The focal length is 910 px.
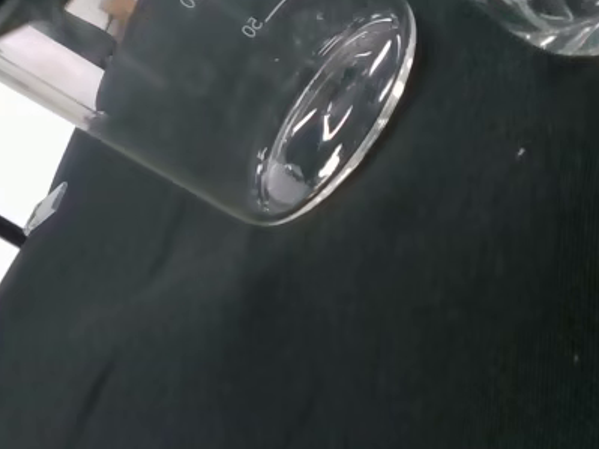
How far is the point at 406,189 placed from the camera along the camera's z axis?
0.16 meters

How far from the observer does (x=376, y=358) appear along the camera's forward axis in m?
0.14

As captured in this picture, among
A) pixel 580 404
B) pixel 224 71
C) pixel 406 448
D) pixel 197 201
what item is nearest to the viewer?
pixel 580 404

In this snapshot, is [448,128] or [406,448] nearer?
[406,448]

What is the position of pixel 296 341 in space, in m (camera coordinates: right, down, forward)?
(-0.001, 0.022, 0.170)

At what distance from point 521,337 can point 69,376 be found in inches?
7.69

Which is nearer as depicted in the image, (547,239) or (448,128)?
(547,239)

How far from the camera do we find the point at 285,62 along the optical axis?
229 millimetres

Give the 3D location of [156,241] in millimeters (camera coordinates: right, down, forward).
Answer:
(-43, 5, 278)

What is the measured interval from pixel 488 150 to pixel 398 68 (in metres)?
0.05

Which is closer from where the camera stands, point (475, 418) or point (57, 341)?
point (475, 418)

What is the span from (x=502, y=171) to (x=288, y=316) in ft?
0.18

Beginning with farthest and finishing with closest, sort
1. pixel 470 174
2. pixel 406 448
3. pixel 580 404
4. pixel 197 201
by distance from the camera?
pixel 197 201, pixel 470 174, pixel 406 448, pixel 580 404

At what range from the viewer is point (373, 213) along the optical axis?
0.559 feet

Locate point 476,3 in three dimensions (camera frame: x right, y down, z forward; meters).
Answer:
(0.027, -0.034, 0.143)

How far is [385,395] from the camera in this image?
138 millimetres

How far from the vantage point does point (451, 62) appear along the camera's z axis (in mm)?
175

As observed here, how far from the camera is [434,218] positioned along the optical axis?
152mm

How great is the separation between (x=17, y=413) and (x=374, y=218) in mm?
192

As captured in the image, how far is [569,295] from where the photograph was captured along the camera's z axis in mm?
116

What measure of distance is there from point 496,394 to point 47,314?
26.3cm

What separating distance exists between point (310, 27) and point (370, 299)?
0.303ft

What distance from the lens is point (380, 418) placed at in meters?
0.14
